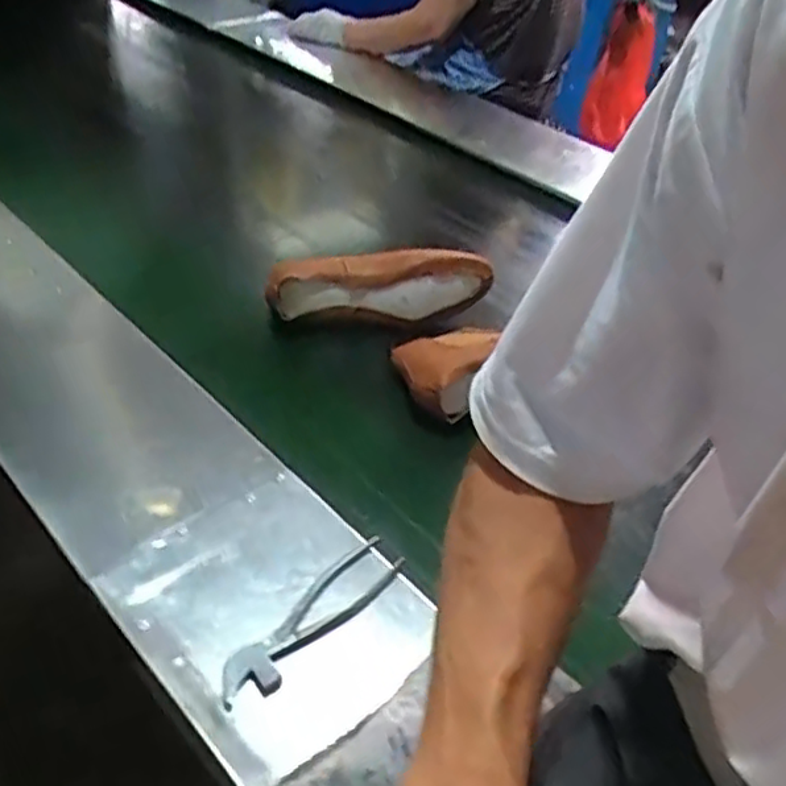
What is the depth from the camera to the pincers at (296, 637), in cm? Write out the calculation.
Opposite edges: (228, 711), (401, 556)
Real size across the view ≈ 20.1 cm
Size in the image = √((401 - 228)² + (711 - 556)²) = 232 px
Focal length ≈ 800 px
Depth = focal length · real size / size in the image = 800 · 20.1 / 232 = 69.3 cm
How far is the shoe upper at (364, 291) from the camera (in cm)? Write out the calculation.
Opposite edges: (266, 287), (491, 287)
Real size across the view ≈ 30.0 cm
Size in the image = 491 - 266 = 225 px
Depth = focal length · real size / size in the image = 800 · 30.0 / 225 = 106.7 cm
